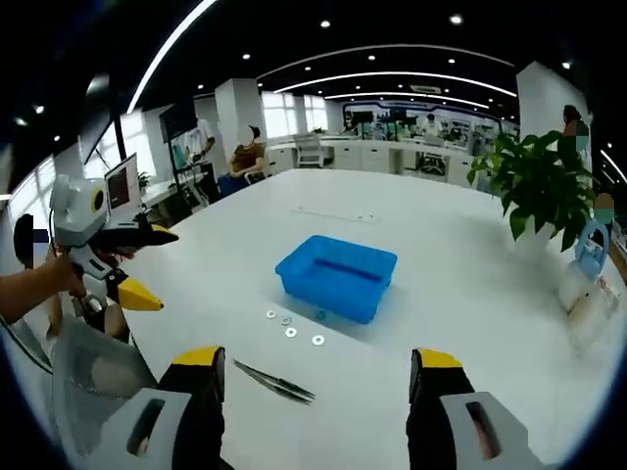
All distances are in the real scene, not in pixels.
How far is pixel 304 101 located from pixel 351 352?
242.66 inches

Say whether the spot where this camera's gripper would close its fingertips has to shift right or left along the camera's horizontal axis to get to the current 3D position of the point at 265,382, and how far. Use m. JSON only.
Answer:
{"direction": "left", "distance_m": 0.068}

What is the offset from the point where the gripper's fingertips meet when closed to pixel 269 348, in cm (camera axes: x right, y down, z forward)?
(-6.8, 7.8, 13.4)

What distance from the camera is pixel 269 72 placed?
308.9cm

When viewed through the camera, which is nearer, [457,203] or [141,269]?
[141,269]

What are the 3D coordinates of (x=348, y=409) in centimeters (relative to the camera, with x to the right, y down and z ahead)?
(3.6, 18.1, 17.7)

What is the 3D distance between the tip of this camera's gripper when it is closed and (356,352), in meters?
0.145

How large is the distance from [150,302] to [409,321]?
315mm

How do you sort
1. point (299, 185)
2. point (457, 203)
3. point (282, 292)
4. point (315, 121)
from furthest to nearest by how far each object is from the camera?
point (315, 121), point (299, 185), point (457, 203), point (282, 292)

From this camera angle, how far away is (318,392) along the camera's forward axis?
20.0cm

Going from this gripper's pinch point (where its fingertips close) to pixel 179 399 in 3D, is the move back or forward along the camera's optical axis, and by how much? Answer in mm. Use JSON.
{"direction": "back", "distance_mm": 62}

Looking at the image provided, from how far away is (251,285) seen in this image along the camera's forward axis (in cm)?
37.1

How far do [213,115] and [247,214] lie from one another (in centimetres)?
434.8

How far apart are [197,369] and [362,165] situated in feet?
9.890

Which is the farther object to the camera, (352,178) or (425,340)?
(352,178)

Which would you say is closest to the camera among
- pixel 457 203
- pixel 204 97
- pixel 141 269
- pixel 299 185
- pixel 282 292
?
pixel 282 292

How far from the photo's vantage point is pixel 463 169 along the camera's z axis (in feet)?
6.313

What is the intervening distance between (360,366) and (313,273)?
0.196m

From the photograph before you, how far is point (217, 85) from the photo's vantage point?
2982 millimetres

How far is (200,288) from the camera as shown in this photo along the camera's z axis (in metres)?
0.378

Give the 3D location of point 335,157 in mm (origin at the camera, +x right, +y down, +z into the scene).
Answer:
(289, -1359, 2901)

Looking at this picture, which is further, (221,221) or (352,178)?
(352,178)

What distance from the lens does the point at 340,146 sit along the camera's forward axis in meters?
2.768

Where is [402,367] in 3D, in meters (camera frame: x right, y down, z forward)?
(0.106, 0.149, 0.210)

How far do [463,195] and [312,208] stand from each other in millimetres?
577

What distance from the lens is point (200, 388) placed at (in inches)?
3.08

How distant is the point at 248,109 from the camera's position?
331.2cm
